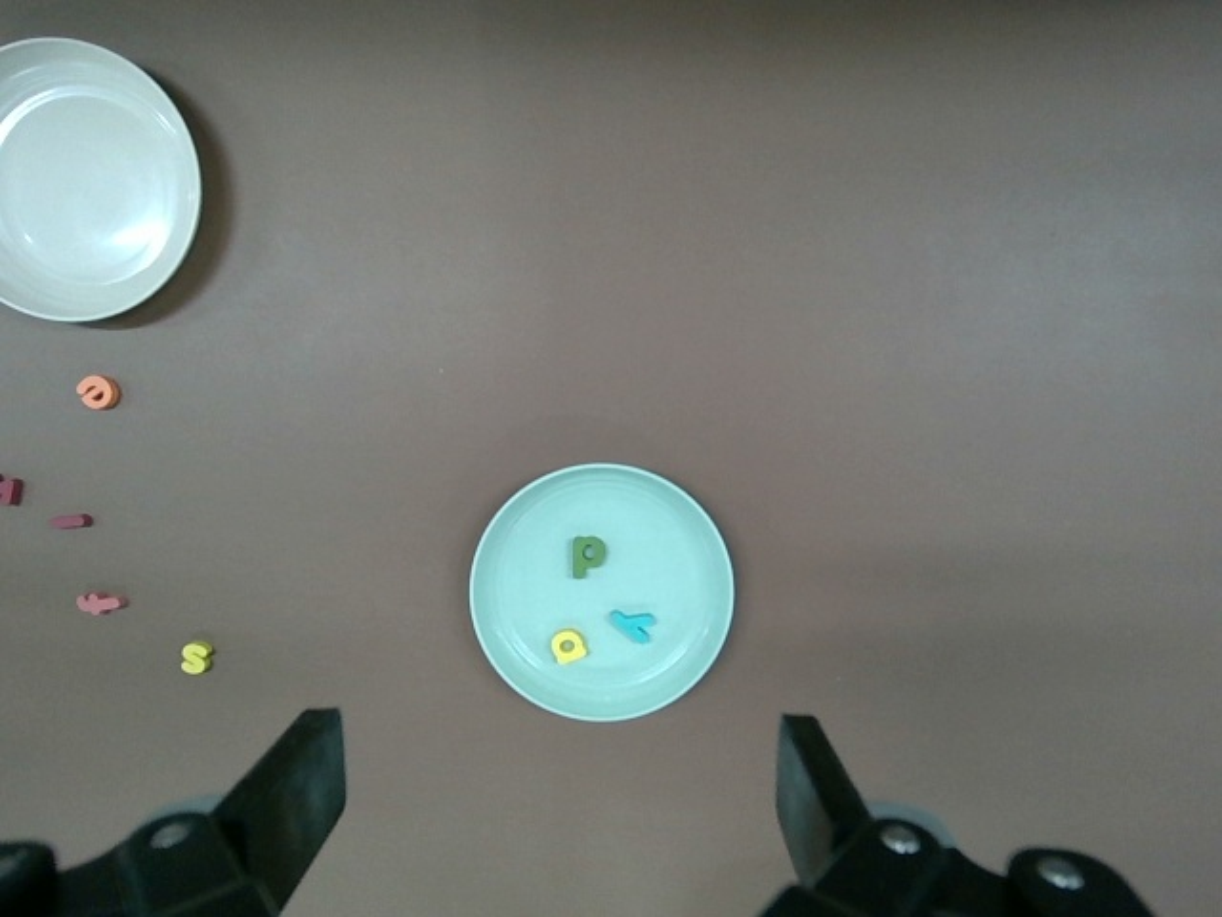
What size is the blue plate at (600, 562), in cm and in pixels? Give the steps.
Real size ≈ 19.8 cm
Edges: (470, 593), (732, 593)
Apparent size = 732 − 470 = 262 px
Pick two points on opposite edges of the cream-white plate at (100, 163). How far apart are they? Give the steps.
Real size ≈ 19.4 cm
Edges: (100, 48), (100, 318)
Apparent size = 318 − 48 = 270 px
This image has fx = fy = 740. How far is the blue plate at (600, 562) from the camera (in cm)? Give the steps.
Distance = focal length × real size / apparent size = 740 × 19.8 / 262 = 55.9 cm
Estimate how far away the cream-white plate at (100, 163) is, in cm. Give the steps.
Distance = focal length × real size / apparent size = 740 × 19.4 / 270 = 53.2 cm
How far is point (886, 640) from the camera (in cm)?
57.8
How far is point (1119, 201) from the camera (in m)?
0.545
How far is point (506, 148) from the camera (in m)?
0.551
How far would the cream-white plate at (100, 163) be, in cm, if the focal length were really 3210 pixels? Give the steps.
Distance = focal length × real size / apparent size = 3210 × 19.4 / 270 = 230.6 cm
